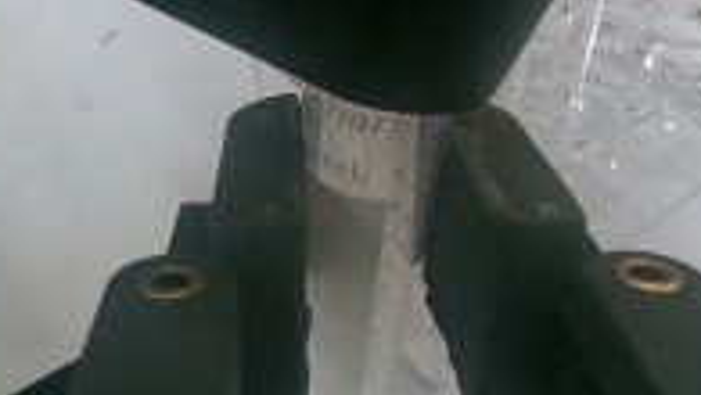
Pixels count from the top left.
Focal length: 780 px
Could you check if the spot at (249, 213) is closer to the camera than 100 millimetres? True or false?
True
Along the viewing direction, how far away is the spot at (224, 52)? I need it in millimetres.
307 millimetres
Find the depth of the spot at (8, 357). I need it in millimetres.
220 millimetres
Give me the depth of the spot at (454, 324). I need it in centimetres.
9.1 centimetres
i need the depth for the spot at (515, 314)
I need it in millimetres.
81 millimetres
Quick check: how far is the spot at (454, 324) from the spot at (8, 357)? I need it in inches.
6.8 inches
